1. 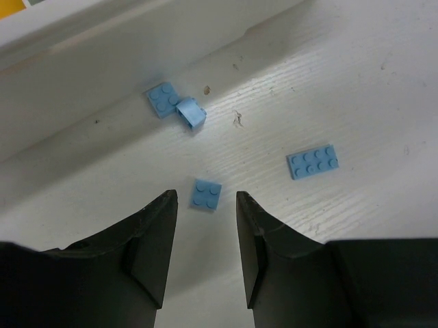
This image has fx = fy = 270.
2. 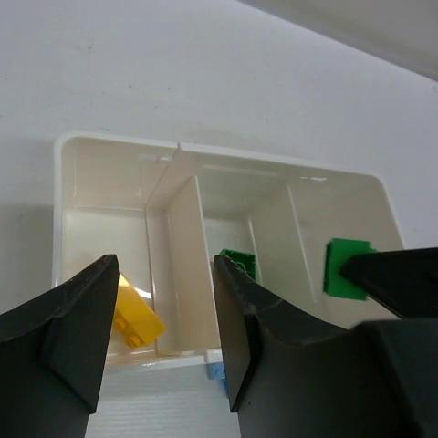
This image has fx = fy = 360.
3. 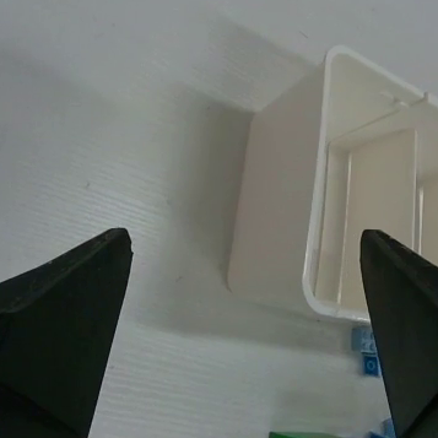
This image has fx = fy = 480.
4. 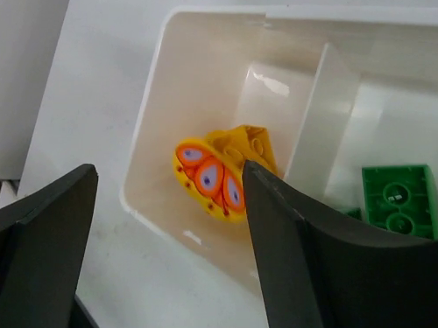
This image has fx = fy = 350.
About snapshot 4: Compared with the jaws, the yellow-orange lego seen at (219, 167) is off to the right.
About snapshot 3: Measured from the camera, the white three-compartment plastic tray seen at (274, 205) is 10in away.
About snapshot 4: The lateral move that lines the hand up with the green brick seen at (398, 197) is 5in to the right.
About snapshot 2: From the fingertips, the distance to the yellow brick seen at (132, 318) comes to 4in.
